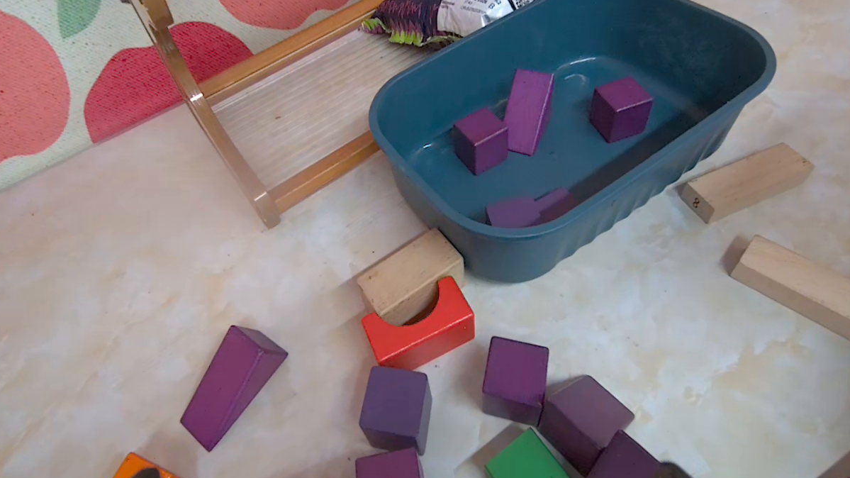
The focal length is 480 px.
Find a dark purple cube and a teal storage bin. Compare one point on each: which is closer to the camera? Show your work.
Dark purple cube: at (619, 109), depth ≈ 33.2 cm
Teal storage bin: at (600, 32), depth ≈ 39.1 cm
Comparison: 33.2 < 39.1
Answer: dark purple cube
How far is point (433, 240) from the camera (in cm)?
29.2
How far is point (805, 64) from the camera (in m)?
0.38
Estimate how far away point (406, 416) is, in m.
0.23
